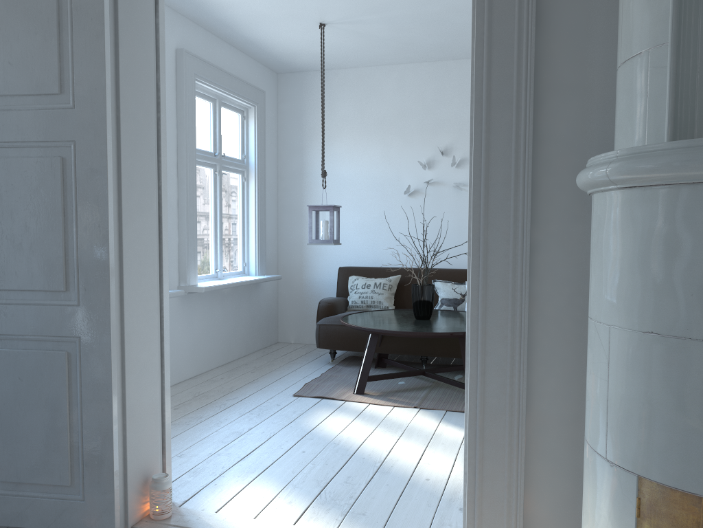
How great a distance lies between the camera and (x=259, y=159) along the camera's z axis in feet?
19.1

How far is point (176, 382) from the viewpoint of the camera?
15.4 ft

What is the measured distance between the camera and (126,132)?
230cm

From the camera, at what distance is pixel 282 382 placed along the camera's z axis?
187 inches

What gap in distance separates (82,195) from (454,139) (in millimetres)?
4232

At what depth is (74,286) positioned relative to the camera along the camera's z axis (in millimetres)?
2254

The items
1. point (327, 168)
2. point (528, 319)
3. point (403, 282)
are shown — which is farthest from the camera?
point (327, 168)

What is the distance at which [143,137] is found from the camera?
240 centimetres

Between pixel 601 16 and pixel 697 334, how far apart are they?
3.38 ft

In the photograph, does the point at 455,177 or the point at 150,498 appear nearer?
the point at 150,498

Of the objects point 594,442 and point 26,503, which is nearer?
point 594,442

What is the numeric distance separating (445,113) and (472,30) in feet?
13.4

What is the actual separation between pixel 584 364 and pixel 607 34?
0.97 metres

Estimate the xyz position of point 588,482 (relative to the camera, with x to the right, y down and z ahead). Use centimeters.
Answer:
(60, 52, 154)

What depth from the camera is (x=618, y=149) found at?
4.91 ft

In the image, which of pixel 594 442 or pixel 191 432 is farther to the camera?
pixel 191 432

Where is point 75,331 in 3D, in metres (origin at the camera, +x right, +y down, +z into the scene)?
(-1.02, 0.21, 2.26)

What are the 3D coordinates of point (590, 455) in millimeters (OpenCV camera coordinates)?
(596, 449, 1520)

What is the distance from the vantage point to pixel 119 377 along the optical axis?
231cm

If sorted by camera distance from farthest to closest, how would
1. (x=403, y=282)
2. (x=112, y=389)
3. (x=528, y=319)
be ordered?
(x=403, y=282), (x=112, y=389), (x=528, y=319)

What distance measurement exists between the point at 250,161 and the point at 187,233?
1405 millimetres

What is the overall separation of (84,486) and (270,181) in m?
4.30

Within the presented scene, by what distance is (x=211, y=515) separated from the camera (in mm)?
2481
